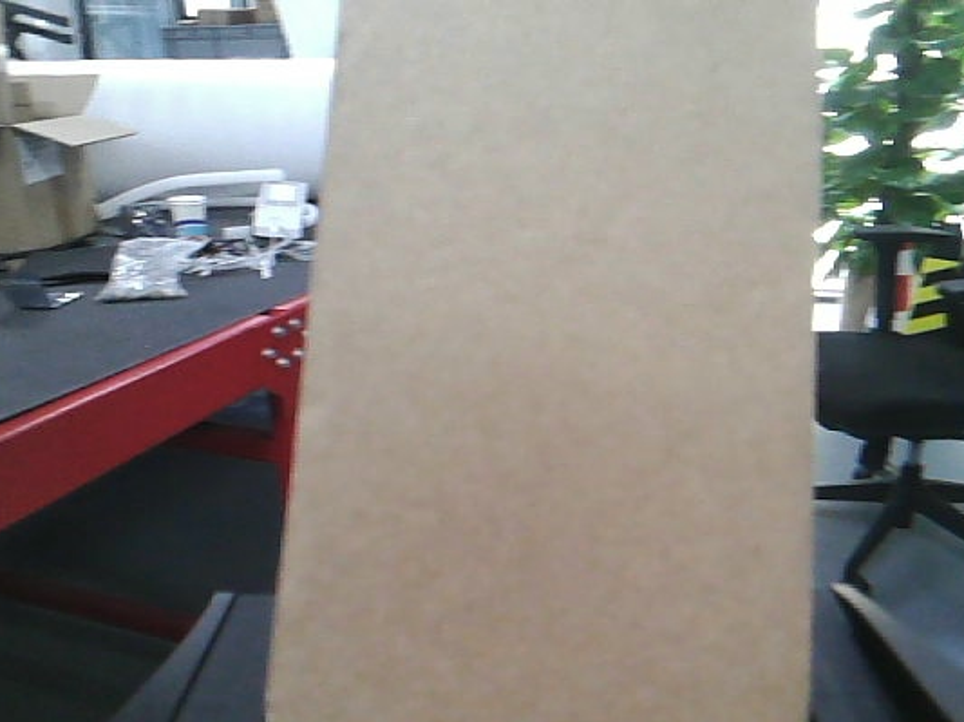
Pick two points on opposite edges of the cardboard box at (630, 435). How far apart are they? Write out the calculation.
True size ≈ 4.7 cm
Edge pixels: (299, 430), (811, 439)
Size in pixels = √((811 - 299)² + (439 - 430)²) = 512 px
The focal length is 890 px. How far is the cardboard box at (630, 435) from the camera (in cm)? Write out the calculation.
Distance = focal length · true size / size in pixels = 890 · 4.7 / 512 = 8.2 cm
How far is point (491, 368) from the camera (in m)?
0.082
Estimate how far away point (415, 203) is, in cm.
8.3
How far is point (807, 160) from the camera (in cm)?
8.2
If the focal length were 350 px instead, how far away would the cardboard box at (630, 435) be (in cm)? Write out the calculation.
Distance = focal length · true size / size in pixels = 350 · 4.7 / 512 = 3.2 cm
